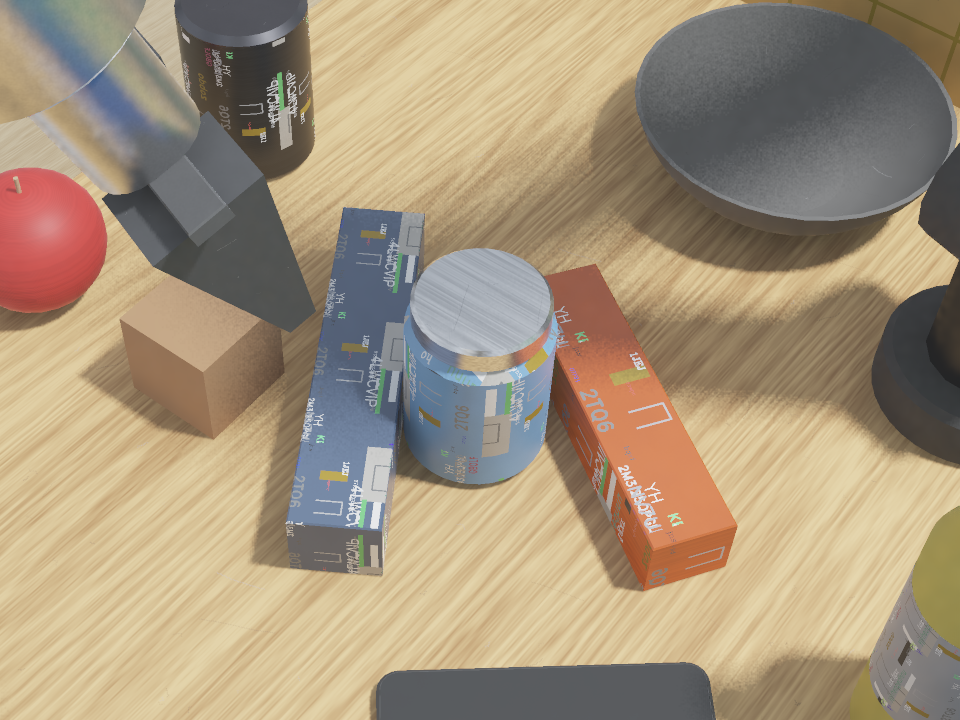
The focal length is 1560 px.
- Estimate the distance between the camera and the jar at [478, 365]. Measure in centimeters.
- Its depth is about 72.7 centimetres.
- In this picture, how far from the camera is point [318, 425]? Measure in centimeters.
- It's 77.2 centimetres away.
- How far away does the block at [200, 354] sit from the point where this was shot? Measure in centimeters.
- It's roughly 77.9 centimetres from the lens.
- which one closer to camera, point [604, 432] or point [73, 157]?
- That's point [73, 157].
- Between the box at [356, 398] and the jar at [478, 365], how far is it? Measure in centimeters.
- About 8.5 centimetres.
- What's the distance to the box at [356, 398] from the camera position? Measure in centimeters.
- Approximately 78.4 centimetres.
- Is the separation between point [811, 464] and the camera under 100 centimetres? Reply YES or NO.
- YES
